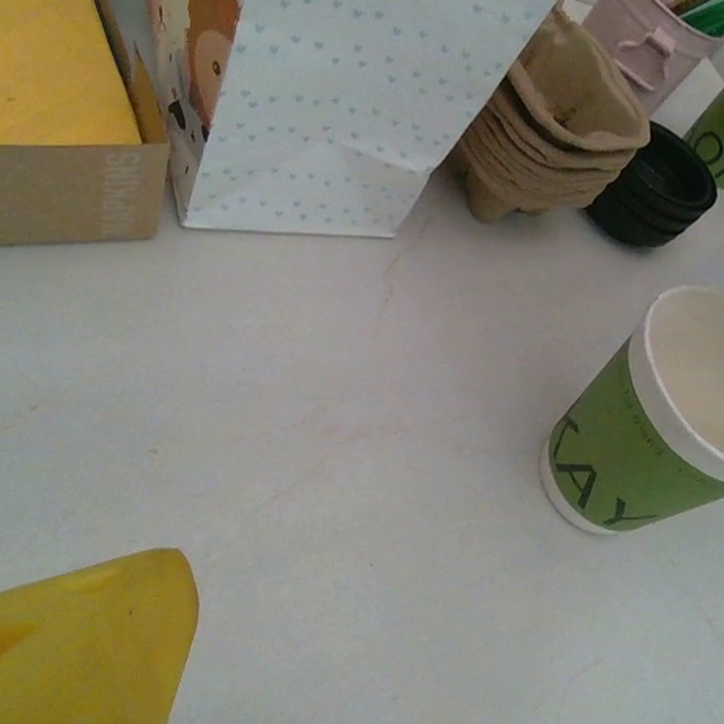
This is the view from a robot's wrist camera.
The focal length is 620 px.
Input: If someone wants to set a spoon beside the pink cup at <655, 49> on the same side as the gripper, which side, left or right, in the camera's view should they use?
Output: Left
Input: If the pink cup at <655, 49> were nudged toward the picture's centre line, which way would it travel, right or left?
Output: Left
